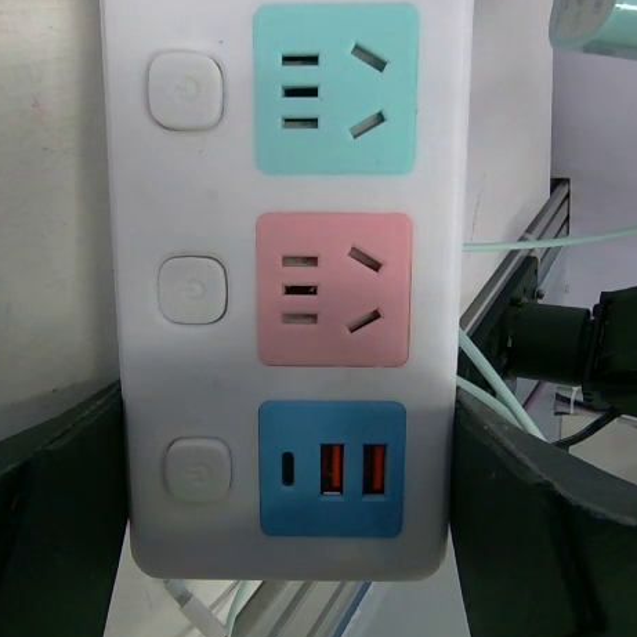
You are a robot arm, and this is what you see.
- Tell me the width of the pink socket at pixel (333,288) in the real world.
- 32 millimeters.
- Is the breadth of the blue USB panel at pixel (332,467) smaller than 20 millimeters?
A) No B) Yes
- A
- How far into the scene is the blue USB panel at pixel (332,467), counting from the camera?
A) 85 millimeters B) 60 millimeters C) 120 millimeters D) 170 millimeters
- C
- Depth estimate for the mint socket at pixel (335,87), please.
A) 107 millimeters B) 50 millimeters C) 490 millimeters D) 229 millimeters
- A
